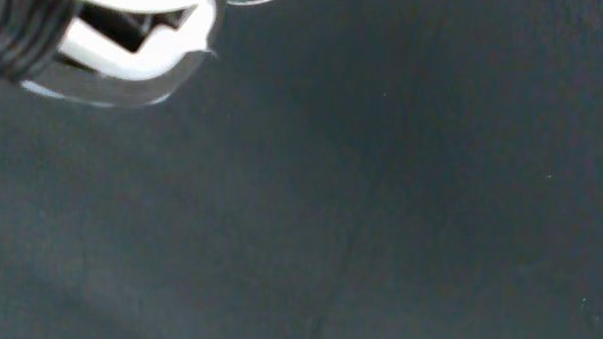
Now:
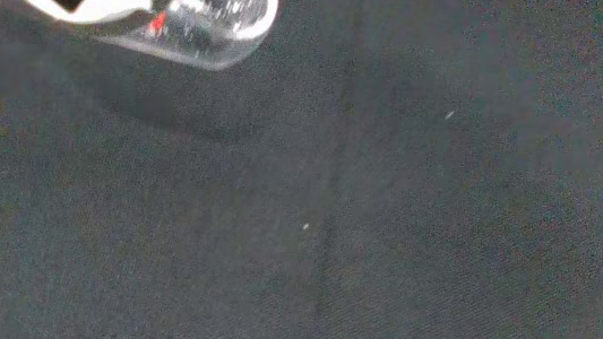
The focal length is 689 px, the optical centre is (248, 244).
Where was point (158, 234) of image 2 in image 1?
[246, 296]
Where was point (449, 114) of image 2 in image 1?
[395, 277]
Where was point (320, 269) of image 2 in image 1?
[313, 337]
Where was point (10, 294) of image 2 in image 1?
[176, 305]
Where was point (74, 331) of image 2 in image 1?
[199, 332]
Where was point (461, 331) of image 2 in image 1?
out of view
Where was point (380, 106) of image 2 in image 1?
[364, 263]
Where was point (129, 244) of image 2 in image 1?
[232, 297]
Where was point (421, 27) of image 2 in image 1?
[396, 226]
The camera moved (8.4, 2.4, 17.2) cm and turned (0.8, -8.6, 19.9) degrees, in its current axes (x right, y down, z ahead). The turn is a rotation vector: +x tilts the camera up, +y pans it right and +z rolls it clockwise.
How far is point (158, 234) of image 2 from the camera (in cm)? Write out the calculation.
Match in image 1: (246, 296)
Lens distortion: small
With the camera's turn undone = (246, 296) rotated by (-0.8, 8.6, -19.9) degrees = (368, 286)
Parallax in x = 368 - 158 = 210 px
Pixels from centre = 368 - 248 = 120 px
Depth = (focal length · move right - pixels from centre · move ahead) / parallax = (689 · 8.4 - 120 · 17.2) / 210 = (5787.6 - 2064) / 210 = 3723.6 / 210 = 17.7 cm
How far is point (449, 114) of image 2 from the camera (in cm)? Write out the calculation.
Match in image 1: (395, 277)
Lens distortion: small
With the camera's turn undone = (395, 277) rotated by (-0.8, 8.6, -19.9) degrees = (510, 215)
Parallax in y = 215 - 114 = 101 px
Pixels from centre = 215 - 244 = -29 px
Depth = (focal length · move down - pixels from centre · move ahead) / parallax = (689 · 2.4 - (-29) · 17.2) / 101 = (1653.6 - (-498.8)) / 101 = 2152.4 / 101 = 21.3 cm
